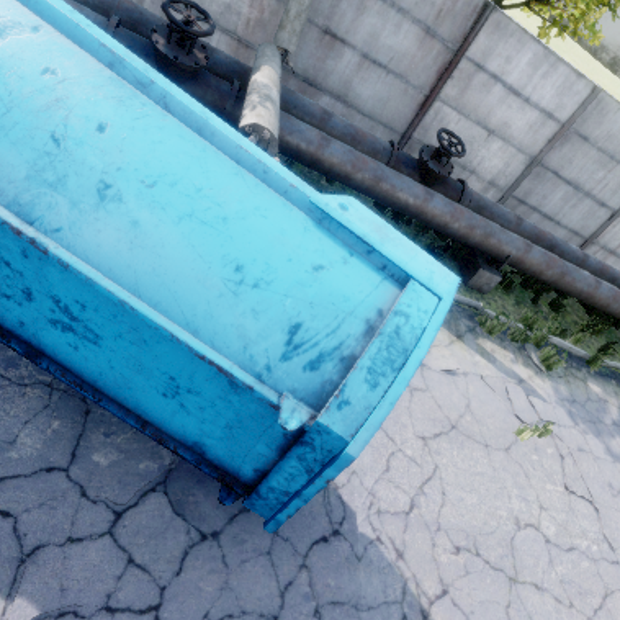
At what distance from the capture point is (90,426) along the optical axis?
511 centimetres

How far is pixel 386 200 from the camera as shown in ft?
29.3

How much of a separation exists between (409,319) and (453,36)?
8415 mm

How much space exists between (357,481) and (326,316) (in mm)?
3018

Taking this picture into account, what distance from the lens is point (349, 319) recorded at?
3677mm

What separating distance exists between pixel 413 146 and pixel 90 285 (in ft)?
30.4

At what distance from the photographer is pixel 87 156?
3.72m

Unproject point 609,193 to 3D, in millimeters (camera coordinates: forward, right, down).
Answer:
(12081, 7312, -2823)

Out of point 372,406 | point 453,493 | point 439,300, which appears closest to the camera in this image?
point 372,406

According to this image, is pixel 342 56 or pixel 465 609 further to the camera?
pixel 342 56

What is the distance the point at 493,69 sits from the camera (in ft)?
33.8

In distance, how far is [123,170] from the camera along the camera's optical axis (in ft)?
12.2

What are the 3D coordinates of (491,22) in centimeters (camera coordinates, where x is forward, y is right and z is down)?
(974, 340, -527)

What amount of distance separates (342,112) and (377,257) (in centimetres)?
798

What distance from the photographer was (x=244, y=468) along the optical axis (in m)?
4.40

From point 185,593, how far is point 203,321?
245cm

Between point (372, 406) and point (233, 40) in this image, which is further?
point (233, 40)

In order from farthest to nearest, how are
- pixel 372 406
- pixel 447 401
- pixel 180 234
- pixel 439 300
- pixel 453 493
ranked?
1. pixel 447 401
2. pixel 453 493
3. pixel 439 300
4. pixel 180 234
5. pixel 372 406

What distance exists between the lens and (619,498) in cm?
788

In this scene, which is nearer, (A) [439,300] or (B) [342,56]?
(A) [439,300]

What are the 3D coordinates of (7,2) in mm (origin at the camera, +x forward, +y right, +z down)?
(4048, -1967, -2025)

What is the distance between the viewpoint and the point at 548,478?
7.43 meters

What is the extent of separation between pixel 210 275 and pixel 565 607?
5980 millimetres
